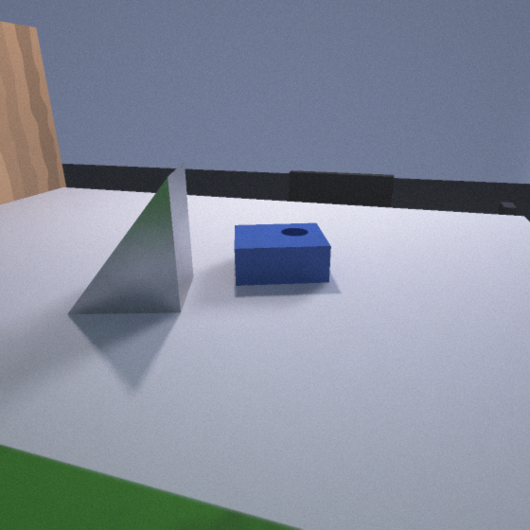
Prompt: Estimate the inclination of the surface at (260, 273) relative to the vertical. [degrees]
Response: 0

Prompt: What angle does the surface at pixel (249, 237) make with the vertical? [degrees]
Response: 90

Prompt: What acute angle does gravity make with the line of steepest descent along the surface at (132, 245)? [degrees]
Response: 0

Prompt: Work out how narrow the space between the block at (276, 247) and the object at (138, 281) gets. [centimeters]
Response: 6

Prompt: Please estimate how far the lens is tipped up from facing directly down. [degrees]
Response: 68

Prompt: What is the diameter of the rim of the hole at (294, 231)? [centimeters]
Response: 4

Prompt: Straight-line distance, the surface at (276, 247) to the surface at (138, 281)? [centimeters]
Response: 18

